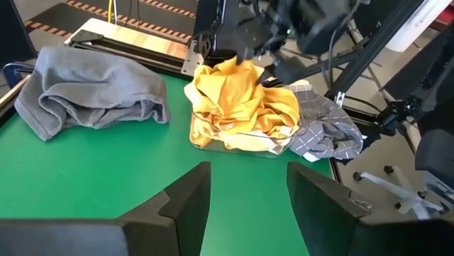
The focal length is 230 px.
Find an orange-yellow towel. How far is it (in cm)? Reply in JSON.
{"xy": [245, 113], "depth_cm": 45.5}
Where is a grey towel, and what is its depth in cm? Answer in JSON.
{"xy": [90, 89], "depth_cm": 47.3}
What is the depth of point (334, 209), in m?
0.066
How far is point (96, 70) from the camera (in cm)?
48.4
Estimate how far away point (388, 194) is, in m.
1.778
